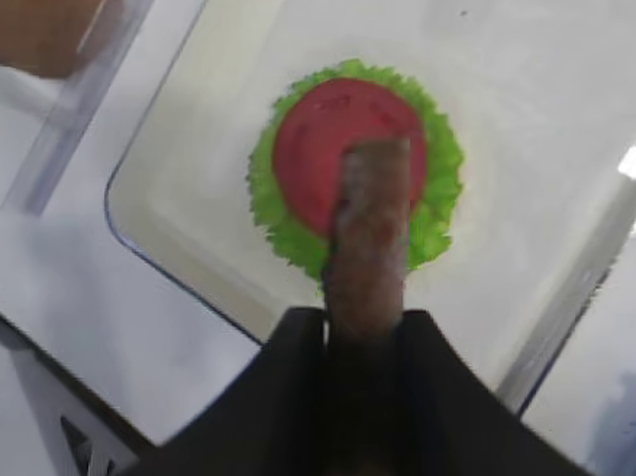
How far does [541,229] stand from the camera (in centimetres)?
34.1

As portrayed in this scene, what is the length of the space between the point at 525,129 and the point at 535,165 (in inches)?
0.75

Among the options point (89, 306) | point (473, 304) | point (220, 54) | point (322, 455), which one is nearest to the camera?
point (322, 455)

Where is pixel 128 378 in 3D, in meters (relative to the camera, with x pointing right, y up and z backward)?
(-0.112, -0.083, -0.437)

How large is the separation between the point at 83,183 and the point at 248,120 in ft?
0.391

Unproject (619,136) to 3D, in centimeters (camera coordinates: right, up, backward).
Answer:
(14.4, 4.8, -32.9)

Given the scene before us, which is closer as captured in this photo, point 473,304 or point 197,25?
point 473,304

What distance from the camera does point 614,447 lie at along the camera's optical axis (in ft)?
1.072

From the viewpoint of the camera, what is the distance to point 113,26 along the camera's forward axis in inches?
17.23

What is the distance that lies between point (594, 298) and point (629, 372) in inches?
1.44

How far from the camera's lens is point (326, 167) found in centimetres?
35.5

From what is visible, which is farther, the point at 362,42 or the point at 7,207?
the point at 7,207

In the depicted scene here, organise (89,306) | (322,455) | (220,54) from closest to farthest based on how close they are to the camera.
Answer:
(322,455) → (220,54) → (89,306)

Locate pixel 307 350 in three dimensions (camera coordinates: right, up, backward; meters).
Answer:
(-0.001, -0.016, -0.101)

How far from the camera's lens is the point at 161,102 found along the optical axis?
40.5 cm

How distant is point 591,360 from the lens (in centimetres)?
33.2

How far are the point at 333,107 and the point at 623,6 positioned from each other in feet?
0.490

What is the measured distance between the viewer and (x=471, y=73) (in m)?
0.358

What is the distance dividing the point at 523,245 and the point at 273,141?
139mm

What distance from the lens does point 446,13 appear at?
36.4 cm

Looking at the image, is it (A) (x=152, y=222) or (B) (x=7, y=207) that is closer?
(A) (x=152, y=222)

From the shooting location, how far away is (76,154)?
45.5 centimetres
